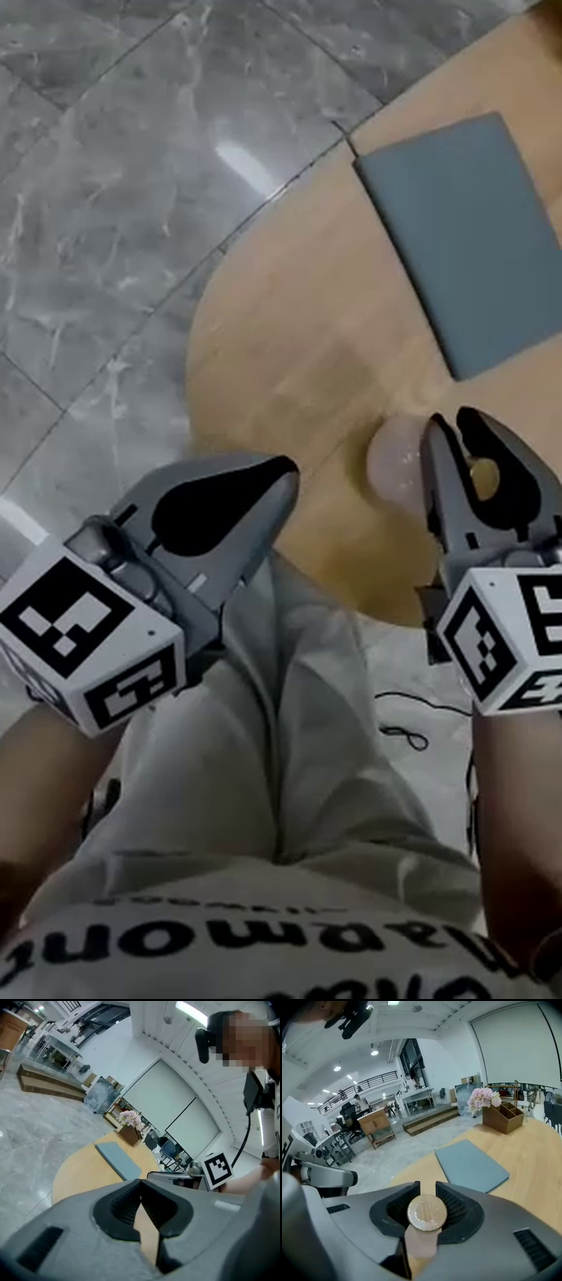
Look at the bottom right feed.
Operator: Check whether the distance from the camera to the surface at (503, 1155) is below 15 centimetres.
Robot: nope
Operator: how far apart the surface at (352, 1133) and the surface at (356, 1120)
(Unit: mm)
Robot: Straight line: 416 millimetres.
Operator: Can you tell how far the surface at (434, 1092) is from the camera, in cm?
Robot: Close to 305.4 centimetres.
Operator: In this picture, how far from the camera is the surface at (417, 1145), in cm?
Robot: Looks like 139.5 centimetres.
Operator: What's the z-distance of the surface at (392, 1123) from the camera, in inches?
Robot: Its depth is about 93.5 inches.
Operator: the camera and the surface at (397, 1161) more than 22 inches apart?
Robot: yep
